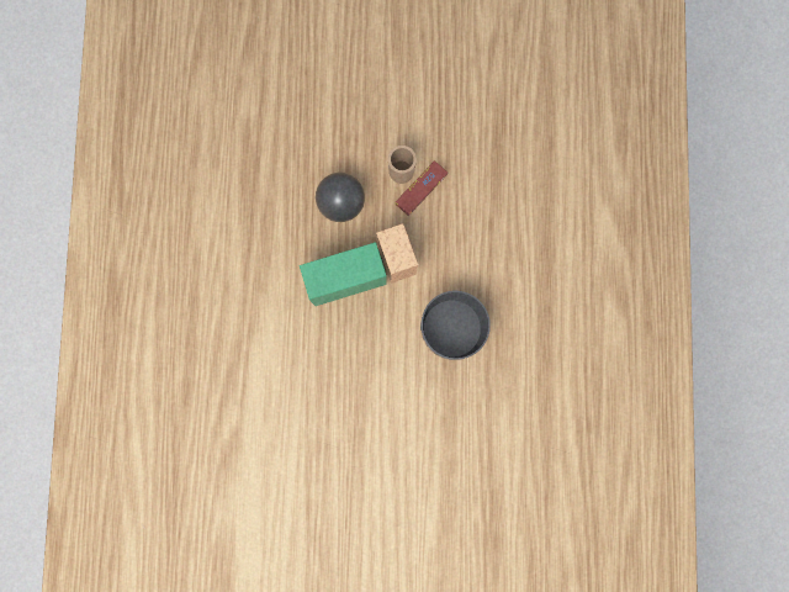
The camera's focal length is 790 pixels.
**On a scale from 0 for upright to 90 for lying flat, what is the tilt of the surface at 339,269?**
Approximately 90°

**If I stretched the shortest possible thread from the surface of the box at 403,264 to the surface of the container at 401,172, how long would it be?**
Approximately 73 mm

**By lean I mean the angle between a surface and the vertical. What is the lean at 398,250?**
Approximately 90°

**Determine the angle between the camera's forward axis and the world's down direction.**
Approximately 7°

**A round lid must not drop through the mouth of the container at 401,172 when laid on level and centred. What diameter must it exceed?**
Approximately 30 mm

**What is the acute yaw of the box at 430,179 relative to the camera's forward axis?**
Approximately 40°

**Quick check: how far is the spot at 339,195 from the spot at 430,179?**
Approximately 137 mm

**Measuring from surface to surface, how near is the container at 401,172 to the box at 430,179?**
Approximately 7 mm

